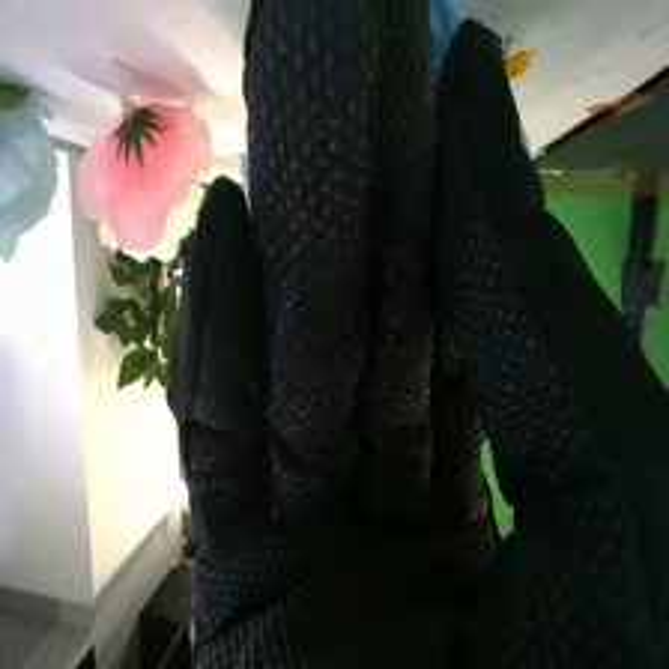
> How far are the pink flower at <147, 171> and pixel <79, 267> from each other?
Approx. 3.00 meters.
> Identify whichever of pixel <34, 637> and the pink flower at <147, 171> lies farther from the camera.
Pixel <34, 637>.
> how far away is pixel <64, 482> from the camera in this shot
Approx. 2.56 meters.
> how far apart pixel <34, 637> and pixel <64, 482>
Approx. 0.69 meters.
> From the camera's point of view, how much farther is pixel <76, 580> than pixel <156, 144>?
Approx. 2.50 meters.
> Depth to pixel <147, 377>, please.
Approx. 2.96 meters.
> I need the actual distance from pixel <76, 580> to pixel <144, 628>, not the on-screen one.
Approx. 0.64 meters.
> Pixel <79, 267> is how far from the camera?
Approx. 2.48 meters.
